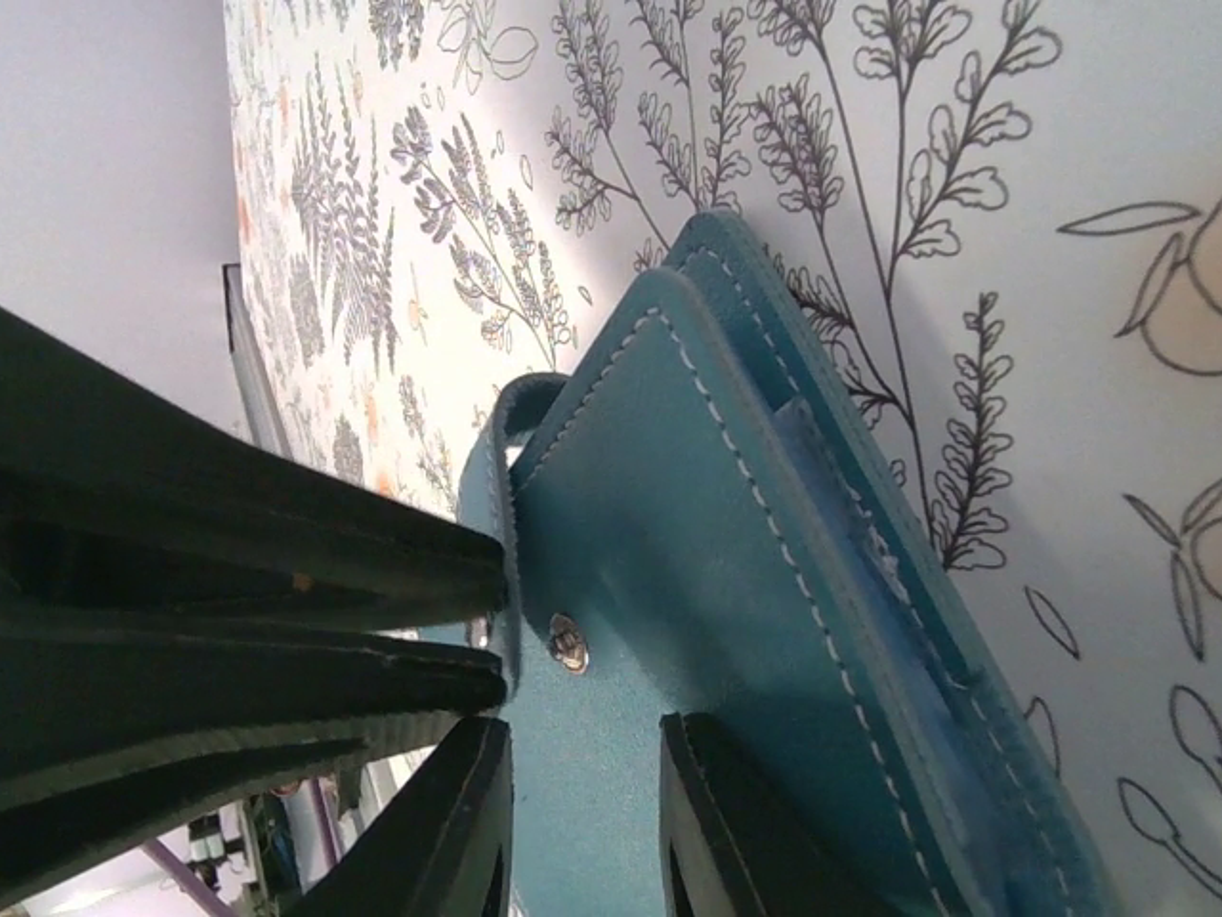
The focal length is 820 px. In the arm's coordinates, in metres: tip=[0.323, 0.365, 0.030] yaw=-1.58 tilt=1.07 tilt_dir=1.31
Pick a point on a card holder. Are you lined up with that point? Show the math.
Card holder: at (699, 516)
Spot straight below the gripper: (653, 739)
Gap right in the image ≈ 0.010 m
Gap up in the image ≈ 0.031 m
Image right, in the arm's axes = (cos(yaw), sin(yaw)) = (cos(-1.58), sin(-1.58)) = (-0.009, -1.000)
Image up, in the arm's axes = (-sin(yaw), cos(yaw)) = (1.000, -0.009)
Move = gap right · image right + gap up · image up = 0.010 · (-0.009, -1.000) + 0.031 · (1.000, -0.009) = (0.031, -0.010) m
Goal = tip + move = (0.323, 0.365) + (0.031, -0.010) = (0.354, 0.355) m
Length of the move = √(0.031² + (-0.010)²) = 0.033 m
Lined up (within 0.02 m)? 0.033 ≥ 0.02, so no
